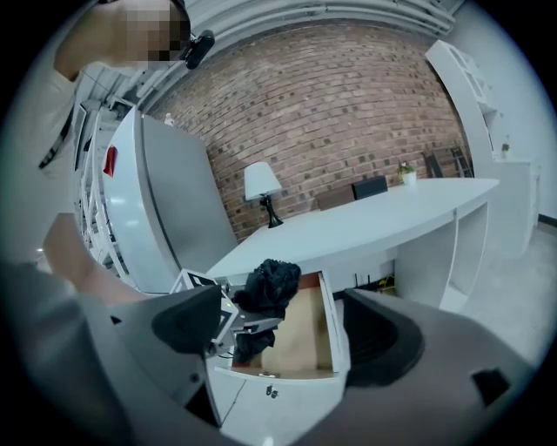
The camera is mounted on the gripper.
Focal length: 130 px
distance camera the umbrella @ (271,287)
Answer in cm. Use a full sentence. The depth of the umbrella @ (271,287) is 20.6 cm.
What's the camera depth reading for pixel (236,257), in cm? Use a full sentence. The range from the camera to pixel (236,257) is 44.8 cm.
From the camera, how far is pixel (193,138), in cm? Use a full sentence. Relative to the camera, pixel (193,138) sits at a depth of 68.3 cm.
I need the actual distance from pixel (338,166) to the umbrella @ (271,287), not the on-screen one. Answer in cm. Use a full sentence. The distance separating pixel (338,166) and the umbrella @ (271,287) is roughly 81.9 cm.
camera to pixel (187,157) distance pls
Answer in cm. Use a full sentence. Looking through the camera, pixel (187,157) is about 60.8 cm away.
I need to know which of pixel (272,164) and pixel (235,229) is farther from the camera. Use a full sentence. Between pixel (235,229) and pixel (272,164), the one that lies farther from the camera is pixel (235,229).
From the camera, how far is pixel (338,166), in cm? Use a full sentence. The depth at pixel (338,166) is 75.5 cm.
